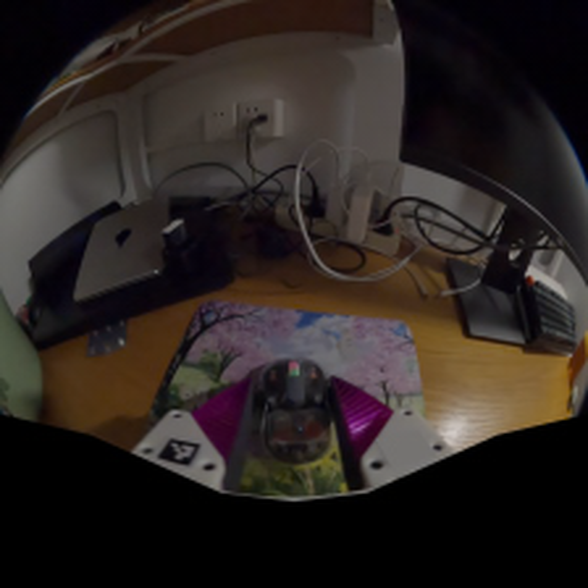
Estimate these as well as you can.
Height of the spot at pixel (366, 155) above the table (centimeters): 15.2
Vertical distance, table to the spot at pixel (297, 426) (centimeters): 3.9
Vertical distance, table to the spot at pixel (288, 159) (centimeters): 11.8
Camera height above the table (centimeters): 20.8
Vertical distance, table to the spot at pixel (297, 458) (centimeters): 2.9
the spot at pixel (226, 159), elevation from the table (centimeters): 11.7
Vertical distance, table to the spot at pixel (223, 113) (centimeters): 23.6
